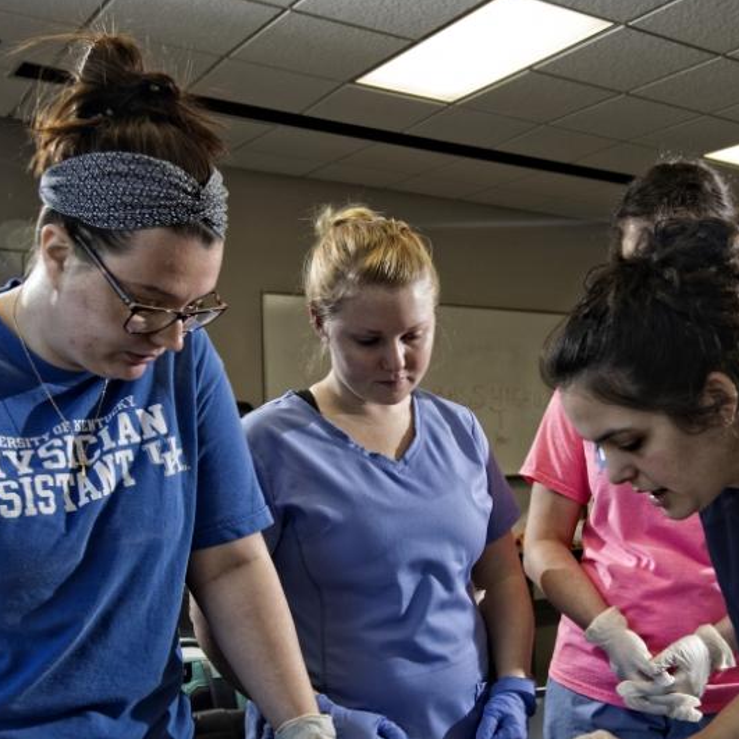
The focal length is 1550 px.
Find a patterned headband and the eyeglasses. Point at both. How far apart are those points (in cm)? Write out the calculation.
Patterned headband: at (132, 192), depth ≈ 153.6 cm
Eyeglasses: at (155, 312), depth ≈ 157.4 cm
Gap across the image ≈ 11.5 cm
Depth gap = 157.4 - 153.6 = 3.8 cm
Total distance = sqrt(gap across the image^2 + depth gap^2) = sqrt(11.5^2 + 3.8^2) = 12.1 cm
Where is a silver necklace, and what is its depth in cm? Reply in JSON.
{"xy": [48, 391], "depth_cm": 158.8}
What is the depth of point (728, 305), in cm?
147.1
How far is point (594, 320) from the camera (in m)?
1.474
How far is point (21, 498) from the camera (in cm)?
153.1
